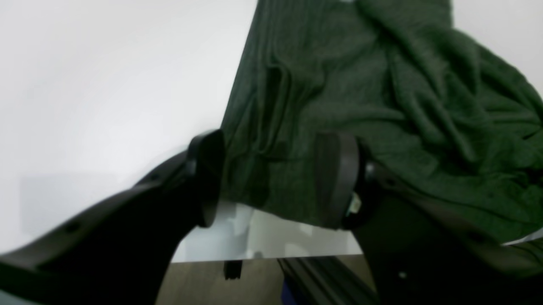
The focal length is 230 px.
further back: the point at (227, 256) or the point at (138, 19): The point at (227, 256).
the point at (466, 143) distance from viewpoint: 0.194 m.
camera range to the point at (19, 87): 0.118 m.
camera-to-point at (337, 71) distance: 0.169 m.
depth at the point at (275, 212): 0.154 m.
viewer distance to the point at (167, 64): 0.134 m.
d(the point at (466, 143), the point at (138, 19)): 0.256 m.
